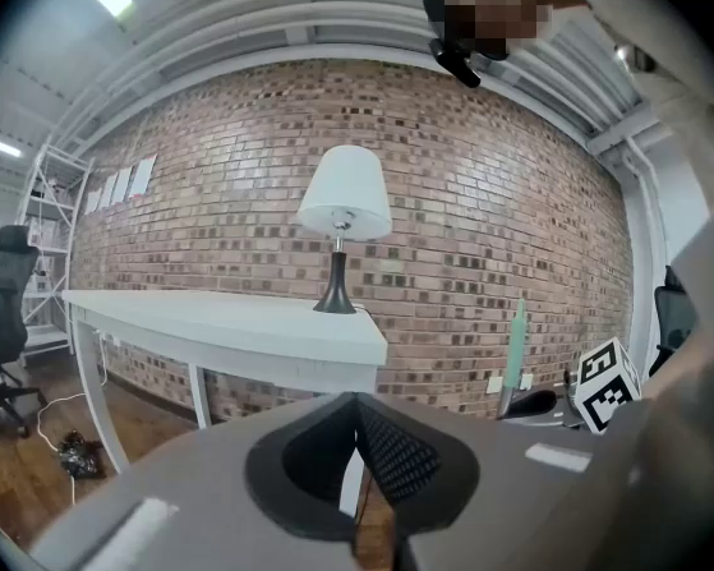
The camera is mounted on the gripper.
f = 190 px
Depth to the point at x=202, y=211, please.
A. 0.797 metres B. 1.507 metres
A
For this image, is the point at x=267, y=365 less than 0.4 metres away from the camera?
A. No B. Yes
B
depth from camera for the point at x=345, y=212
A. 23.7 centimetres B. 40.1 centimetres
B
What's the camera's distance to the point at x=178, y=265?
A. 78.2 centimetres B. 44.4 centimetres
A
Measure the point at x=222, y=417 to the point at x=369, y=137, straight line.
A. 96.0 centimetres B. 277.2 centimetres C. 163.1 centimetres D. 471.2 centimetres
C
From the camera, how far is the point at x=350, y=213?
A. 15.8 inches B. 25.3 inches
A
